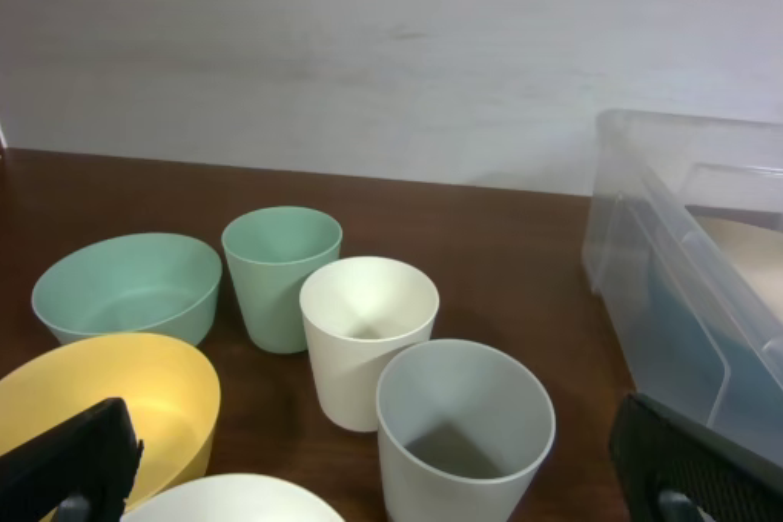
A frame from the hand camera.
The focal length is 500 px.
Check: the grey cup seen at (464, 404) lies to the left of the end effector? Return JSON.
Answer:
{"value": false}
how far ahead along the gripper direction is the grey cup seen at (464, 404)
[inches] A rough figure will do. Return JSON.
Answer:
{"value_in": 5}
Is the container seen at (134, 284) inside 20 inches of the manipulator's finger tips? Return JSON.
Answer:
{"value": true}
